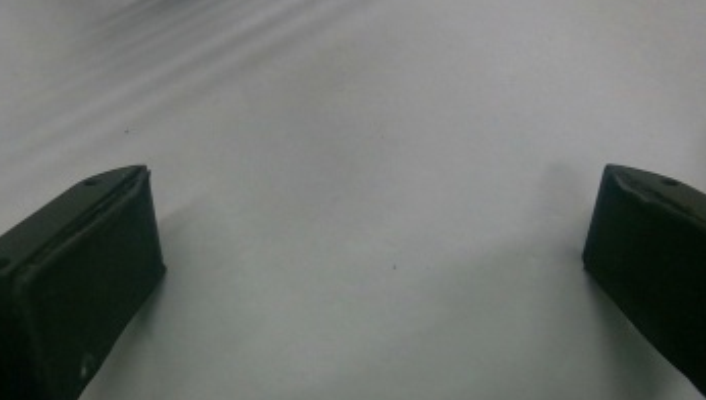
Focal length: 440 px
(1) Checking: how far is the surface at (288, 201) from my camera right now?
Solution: I'd say 10.5 cm.
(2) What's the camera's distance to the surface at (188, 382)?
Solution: Close to 9.1 cm.
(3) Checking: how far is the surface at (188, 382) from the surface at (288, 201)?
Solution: The distance is about 4.4 cm.
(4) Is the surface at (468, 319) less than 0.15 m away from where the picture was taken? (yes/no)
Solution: Yes
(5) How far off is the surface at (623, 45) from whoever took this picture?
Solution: About 12.3 cm from the camera.
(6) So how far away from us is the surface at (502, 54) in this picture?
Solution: Roughly 12.1 cm from the viewpoint.
